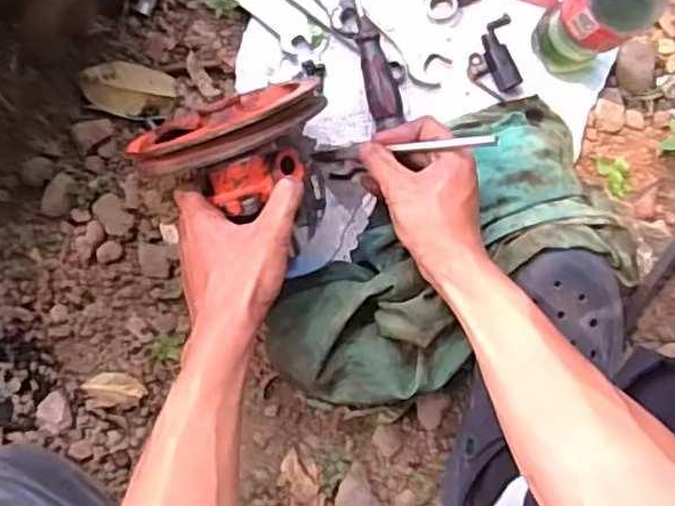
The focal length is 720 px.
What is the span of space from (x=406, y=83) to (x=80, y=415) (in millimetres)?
386

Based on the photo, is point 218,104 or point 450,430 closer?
point 218,104

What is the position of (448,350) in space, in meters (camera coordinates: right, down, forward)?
(0.089, 0.076, 0.577)

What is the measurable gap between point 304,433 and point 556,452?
11.13 inches

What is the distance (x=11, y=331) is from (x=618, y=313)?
1.593 feet

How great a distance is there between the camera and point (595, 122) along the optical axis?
2.102 feet

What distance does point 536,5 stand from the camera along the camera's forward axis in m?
0.624

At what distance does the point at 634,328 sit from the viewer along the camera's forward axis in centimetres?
62.4

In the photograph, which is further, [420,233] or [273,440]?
[273,440]

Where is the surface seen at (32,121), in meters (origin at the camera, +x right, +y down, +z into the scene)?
(-0.253, -0.111, 0.612)

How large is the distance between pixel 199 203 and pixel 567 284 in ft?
0.932

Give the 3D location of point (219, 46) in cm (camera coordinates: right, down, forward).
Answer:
(-10.1, -18.0, 62.1)

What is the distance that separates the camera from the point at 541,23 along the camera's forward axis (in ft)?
1.953

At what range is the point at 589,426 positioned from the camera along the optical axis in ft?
1.268

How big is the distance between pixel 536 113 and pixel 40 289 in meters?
0.438

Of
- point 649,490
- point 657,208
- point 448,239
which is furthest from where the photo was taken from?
point 657,208

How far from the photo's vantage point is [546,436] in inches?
15.82

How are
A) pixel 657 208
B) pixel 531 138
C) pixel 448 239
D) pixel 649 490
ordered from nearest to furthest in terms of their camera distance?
1. pixel 649 490
2. pixel 448 239
3. pixel 531 138
4. pixel 657 208

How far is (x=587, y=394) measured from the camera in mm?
398

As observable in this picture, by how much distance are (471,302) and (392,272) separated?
0.294 ft

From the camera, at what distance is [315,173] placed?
0.610 meters

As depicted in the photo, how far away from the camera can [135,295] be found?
0.624m

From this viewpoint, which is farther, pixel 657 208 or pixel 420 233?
pixel 657 208
